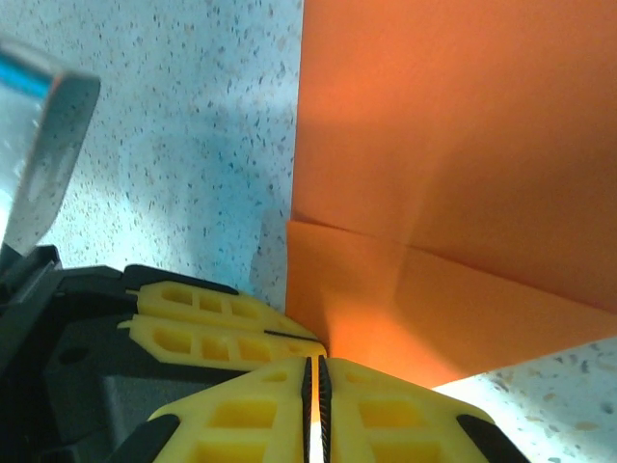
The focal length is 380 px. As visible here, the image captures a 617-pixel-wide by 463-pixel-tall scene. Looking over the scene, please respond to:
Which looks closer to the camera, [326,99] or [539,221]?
[539,221]

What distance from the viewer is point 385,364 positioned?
4.54 inches

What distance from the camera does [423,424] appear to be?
0.203 ft

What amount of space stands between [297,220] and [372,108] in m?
0.045

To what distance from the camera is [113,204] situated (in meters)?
0.225

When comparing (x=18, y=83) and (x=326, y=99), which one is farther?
(x=326, y=99)

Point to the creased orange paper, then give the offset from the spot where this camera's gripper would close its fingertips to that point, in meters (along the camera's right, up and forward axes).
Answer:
[454, 145], offset (0.034, 0.057, -0.001)

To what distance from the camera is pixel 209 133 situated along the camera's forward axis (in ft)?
0.504

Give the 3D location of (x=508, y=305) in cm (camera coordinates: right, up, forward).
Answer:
(4.7, -1.7, 9.0)

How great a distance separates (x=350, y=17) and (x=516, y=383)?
0.346 feet

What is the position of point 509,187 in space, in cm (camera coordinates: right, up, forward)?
(4.5, 1.1, 8.5)

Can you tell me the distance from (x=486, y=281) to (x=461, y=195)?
0.072ft

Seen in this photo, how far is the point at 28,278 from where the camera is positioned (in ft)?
0.399

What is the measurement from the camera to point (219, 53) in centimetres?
14.2

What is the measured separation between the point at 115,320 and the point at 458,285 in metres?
0.090

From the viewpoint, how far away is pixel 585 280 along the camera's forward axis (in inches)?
3.10

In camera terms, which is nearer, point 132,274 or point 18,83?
point 18,83

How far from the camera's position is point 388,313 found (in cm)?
11.2
